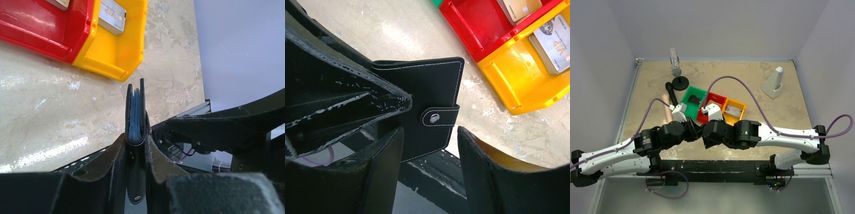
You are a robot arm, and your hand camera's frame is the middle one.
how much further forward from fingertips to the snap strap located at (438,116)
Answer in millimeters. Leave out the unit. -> 16
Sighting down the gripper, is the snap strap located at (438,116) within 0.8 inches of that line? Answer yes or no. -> yes
